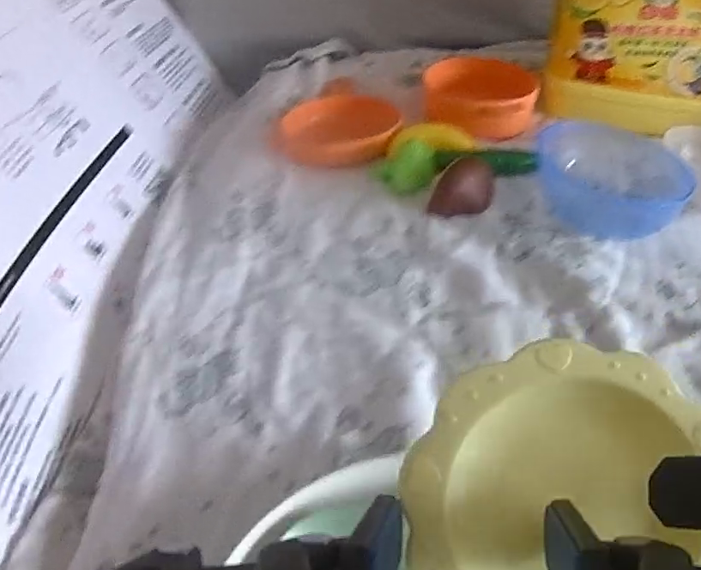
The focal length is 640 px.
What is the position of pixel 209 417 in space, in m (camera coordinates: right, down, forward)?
(-0.074, 0.066, 0.319)

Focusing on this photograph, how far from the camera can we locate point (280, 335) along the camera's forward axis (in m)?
0.355

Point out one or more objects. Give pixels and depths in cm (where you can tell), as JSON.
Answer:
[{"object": "orange bowl", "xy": [480, 95]}, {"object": "pale green dish", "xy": [327, 527]}, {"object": "translucent blue plastic bowl", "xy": [615, 181]}, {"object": "orange shallow dish", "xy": [340, 127], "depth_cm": 50.3}]

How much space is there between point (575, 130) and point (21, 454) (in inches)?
15.86

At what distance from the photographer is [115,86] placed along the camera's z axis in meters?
0.507

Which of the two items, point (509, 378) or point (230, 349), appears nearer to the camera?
point (509, 378)

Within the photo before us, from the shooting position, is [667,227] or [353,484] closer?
[353,484]

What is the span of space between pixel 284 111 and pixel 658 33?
309 millimetres

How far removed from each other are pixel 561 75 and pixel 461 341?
27.3 centimetres

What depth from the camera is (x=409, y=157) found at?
428 millimetres

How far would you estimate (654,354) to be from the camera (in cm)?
31.4

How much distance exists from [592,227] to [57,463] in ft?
1.142

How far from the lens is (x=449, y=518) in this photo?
0.156 meters

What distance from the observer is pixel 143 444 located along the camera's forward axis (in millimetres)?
311

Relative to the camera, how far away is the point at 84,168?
44.2cm

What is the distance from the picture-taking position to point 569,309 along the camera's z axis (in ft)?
1.128

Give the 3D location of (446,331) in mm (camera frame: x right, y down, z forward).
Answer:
(52, 25, 343)

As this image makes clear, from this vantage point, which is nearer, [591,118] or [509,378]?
[509,378]
